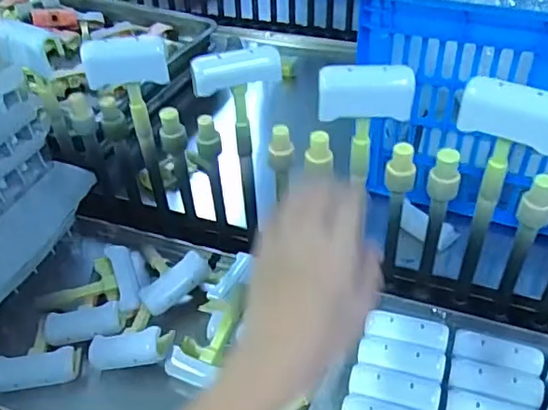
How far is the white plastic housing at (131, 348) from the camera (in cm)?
52.4
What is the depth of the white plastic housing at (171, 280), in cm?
58.6
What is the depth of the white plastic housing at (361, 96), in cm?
45.9
